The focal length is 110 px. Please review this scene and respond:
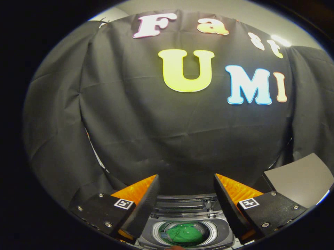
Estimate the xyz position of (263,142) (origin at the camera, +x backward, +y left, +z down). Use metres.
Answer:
(-0.650, -0.754, 0.155)

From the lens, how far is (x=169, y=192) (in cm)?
78.0

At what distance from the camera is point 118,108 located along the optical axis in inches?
22.32

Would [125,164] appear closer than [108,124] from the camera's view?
No

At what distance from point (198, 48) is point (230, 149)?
79.7cm

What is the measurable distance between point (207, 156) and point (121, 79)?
75.1cm

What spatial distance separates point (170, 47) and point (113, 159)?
2.713 ft

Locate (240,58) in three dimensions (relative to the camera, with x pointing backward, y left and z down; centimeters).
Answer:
(-50.8, -45.1, -52.5)

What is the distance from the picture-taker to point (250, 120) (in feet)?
2.029

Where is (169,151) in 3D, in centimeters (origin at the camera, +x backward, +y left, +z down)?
(-67.5, -0.8, 18.4)

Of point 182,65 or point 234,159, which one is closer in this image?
point 182,65

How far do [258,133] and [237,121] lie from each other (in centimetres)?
23.5

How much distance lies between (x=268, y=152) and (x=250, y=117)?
0.475 meters

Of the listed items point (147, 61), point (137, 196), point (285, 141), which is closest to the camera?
point (137, 196)

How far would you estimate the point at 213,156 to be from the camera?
2.278 feet

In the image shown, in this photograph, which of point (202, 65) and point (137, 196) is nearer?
point (137, 196)

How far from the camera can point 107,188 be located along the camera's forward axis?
548 millimetres

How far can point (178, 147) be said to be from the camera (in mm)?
673

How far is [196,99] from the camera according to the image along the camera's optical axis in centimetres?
62.0

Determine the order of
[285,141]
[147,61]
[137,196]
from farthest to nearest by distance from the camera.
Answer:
[285,141] → [147,61] → [137,196]

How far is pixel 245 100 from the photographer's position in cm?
59.4

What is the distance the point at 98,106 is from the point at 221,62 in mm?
767

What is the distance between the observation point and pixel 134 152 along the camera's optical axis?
2.109ft
